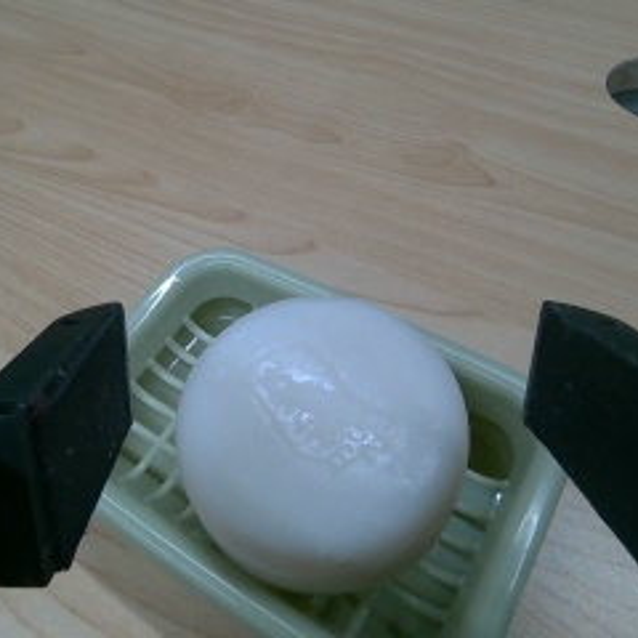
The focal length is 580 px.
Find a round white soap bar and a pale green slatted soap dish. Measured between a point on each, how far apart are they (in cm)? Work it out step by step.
Round white soap bar: pixel (322, 439), depth ≈ 11.9 cm
Pale green slatted soap dish: pixel (176, 304), depth ≈ 17.5 cm
Gap in the image plane ≈ 5.0 cm
Depth gap = 17.5 - 11.9 = 5.6 cm
Distance = √(gap in the image plane² + depth gap²) = √(5.0² + 5.6²) = 7.5 cm
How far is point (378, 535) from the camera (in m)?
0.11
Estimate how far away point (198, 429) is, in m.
0.12
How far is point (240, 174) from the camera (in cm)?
24.5
